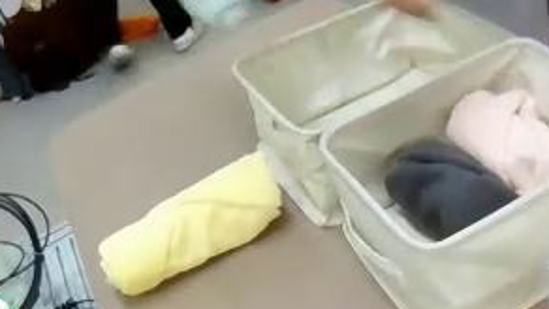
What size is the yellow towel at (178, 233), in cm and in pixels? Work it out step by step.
Physical span ≈ 22.0 cm
Edges: (105, 270), (277, 184)
Span in pixels = √((277 − 105)² + (270 − 184)²) = 192 px
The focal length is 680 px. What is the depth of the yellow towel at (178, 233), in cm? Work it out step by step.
Distance = focal length × physical span / span in pixels = 680 × 22.0 / 192 = 77.9 cm
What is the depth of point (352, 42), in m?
0.885
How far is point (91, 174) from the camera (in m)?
1.070
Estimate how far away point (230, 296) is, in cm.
76.4
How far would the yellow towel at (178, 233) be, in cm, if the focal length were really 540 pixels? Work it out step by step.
Distance = focal length × physical span / span in pixels = 540 × 22.0 / 192 = 61.9 cm
